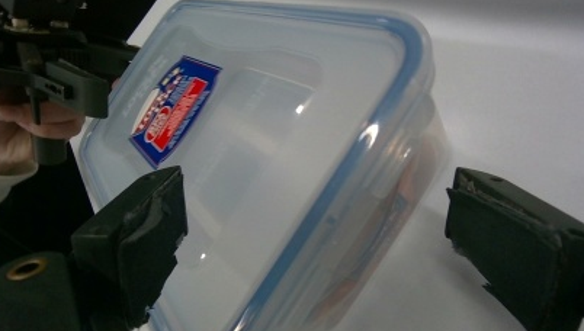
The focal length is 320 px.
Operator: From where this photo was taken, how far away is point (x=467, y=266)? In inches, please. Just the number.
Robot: 4.7
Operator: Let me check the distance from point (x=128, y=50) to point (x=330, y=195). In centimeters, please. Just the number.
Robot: 23.6
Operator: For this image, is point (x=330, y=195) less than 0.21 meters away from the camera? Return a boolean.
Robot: True
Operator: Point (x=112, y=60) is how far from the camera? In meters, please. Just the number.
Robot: 0.240
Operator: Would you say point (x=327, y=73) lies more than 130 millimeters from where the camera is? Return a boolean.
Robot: False
